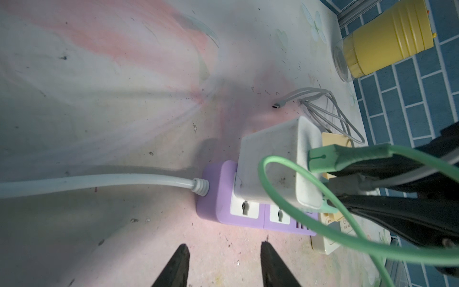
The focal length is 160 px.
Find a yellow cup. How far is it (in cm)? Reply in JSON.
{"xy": [396, 35], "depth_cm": 33.2}
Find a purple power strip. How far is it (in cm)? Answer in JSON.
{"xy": [212, 205], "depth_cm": 12.7}
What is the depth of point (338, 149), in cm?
9.8
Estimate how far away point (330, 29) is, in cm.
45.1
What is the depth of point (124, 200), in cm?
11.2
